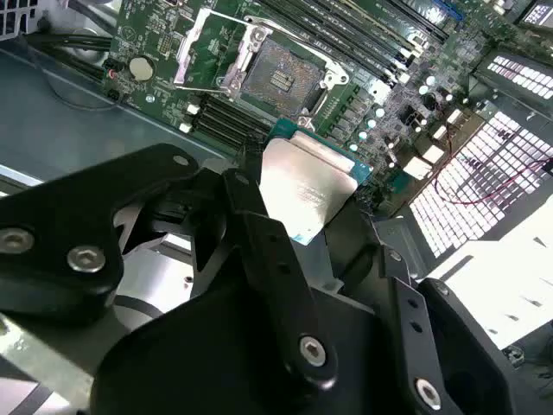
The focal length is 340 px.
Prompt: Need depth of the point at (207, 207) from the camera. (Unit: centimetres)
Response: The depth is 10.5 centimetres.

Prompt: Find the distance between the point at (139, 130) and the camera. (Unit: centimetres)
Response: Around 30.7 centimetres.

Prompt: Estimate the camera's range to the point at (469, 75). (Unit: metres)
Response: The point at (469, 75) sits about 0.301 metres away.

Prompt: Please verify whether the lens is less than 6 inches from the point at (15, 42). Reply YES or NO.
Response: NO

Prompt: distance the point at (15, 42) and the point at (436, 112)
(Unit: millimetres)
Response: That's roughly 376 millimetres.

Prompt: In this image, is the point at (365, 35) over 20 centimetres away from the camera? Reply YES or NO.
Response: YES

